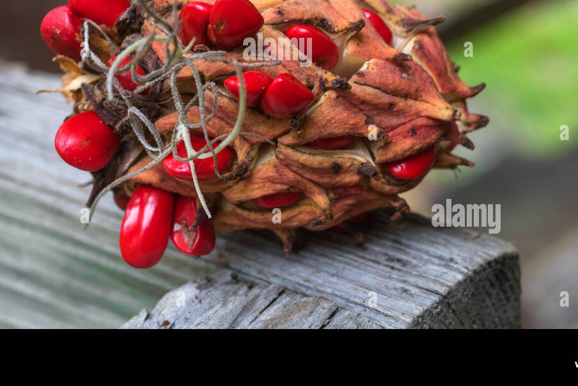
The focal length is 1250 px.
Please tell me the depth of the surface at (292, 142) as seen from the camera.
Maybe 23.4 cm.
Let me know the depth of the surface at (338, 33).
Close to 23.6 cm.
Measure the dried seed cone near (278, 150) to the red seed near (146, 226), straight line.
It comes to 3.0 cm.
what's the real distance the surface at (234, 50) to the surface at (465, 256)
That's roughly 6.5 cm.
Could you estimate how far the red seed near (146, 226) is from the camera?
The red seed near (146, 226) sits about 24.0 cm away.
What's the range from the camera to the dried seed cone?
It's roughly 23.4 cm from the lens.
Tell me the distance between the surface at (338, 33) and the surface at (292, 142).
Roughly 2.2 cm in a straight line.
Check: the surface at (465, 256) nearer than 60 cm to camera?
Yep.
